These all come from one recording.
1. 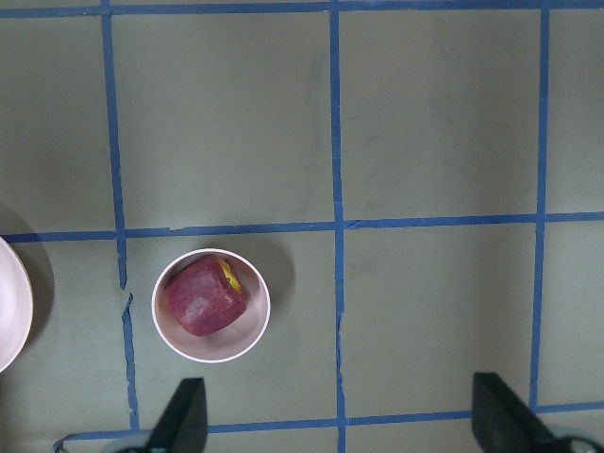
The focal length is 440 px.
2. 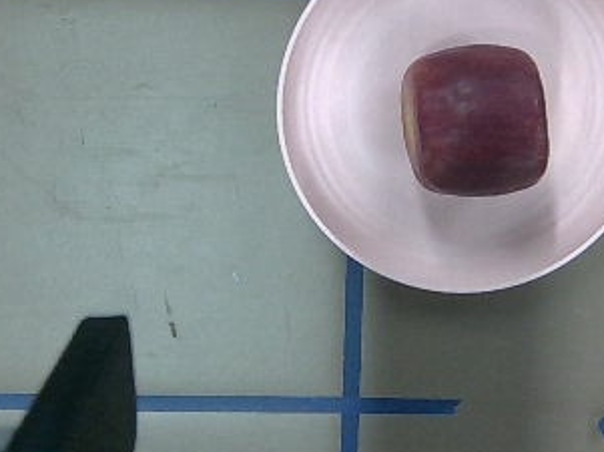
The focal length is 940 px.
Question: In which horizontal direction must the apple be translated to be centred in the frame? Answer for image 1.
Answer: right

